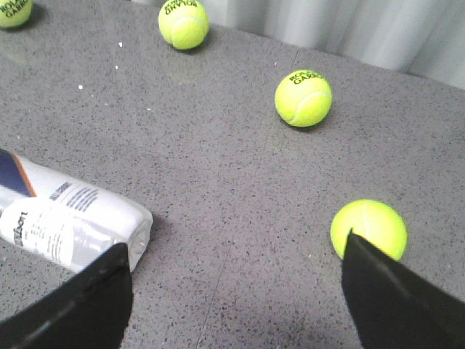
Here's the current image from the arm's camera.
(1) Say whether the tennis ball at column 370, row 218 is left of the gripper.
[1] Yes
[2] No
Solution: [2] No
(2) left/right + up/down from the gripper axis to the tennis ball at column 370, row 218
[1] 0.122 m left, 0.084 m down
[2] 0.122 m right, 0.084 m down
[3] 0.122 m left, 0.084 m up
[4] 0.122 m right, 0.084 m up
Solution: [2] 0.122 m right, 0.084 m down
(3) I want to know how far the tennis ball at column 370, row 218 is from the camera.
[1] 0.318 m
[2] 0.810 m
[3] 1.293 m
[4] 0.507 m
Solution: [1] 0.318 m
